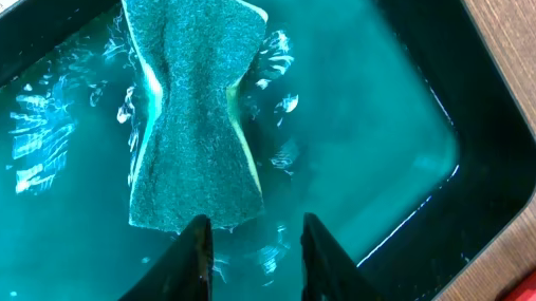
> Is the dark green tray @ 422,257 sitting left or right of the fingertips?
Right
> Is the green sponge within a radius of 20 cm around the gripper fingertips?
Yes
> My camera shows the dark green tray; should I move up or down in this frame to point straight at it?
Down
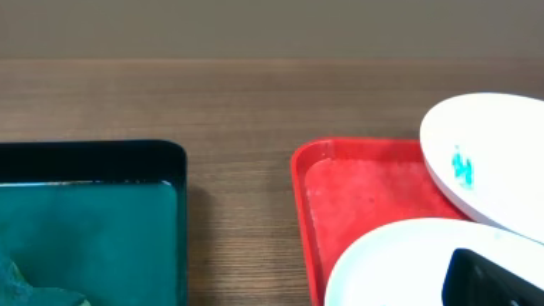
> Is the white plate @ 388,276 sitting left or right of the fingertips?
Right
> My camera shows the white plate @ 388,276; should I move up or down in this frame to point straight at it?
Down
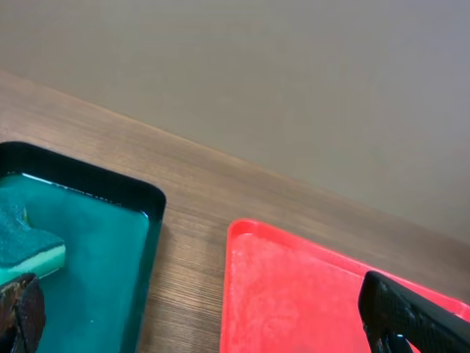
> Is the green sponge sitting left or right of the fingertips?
Left
